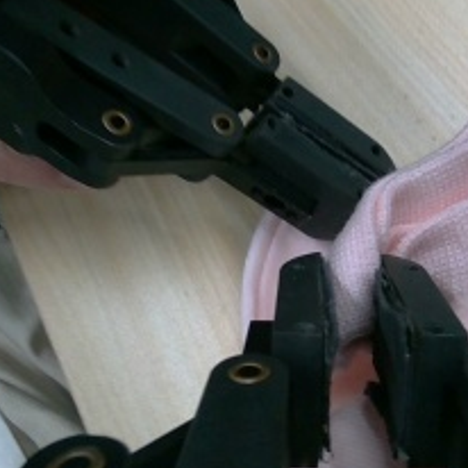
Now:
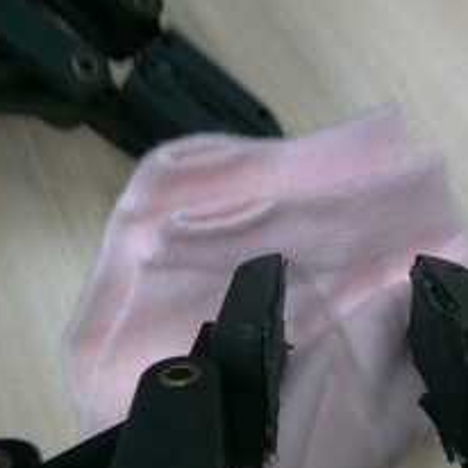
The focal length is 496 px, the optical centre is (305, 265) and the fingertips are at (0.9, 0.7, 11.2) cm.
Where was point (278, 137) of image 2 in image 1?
[392, 171]
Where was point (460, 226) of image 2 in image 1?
out of view
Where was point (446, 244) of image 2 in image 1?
out of view
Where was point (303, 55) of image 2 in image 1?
[397, 86]
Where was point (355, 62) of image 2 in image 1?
[450, 89]
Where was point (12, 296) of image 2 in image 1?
[143, 336]
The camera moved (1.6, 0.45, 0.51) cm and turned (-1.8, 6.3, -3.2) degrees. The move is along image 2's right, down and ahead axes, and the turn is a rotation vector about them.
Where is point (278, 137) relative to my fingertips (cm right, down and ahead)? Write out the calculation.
Match in image 1: (392, 171)
Lens distortion: small
Without the rotation = (392, 171) rotated by (1.8, -6.3, 3.2) degrees = (342, 160)
Shift in x = 342 - 278 = 64 px
Pixels from centre = 342 - 305 = 37 px
Depth = (focal length * move right - pixels from centre * move ahead) / shift = (496 * 1.6 - 37 * 0.51) / 64 = (793.6 - 18.87) / 64 = 774.73 / 64 = 12.1 cm
Right of the camera = (x - centre x) * depth / focal length = (278 - 305) * 12.1 / 496 = -0.7 cm
Down from the camera = (y - centre y) * depth / focal length = (137 - 265) * 12.1 / 496 = -3.1 cm
Offset = (right, down, depth) - fingertips = (-0.7, -3.1, 12.1) - (0.9, 0.7, 11.2) = (-1.6, -3.8, 0.9) cm
Between the fingers? no
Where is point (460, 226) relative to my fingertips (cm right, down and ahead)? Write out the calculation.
Match in image 1: out of view, so can't triangulate
Depth: about 10.8 cm
Right of the camera = (x - centre x) * depth / focal length = (460 - 305) * 10.8 / 496 = 3.4 cm
Down from the camera = (y - centre y) * depth / focal length = (226 - 265) * 10.8 / 496 = -0.8 cm
Offset = (right, down, depth) - fingertips = (3.4, -0.8, 10.8) - (0.9, 0.7, 11.2) = (2.5, -1.5, -0.4) cm
Between the fingers? maybe
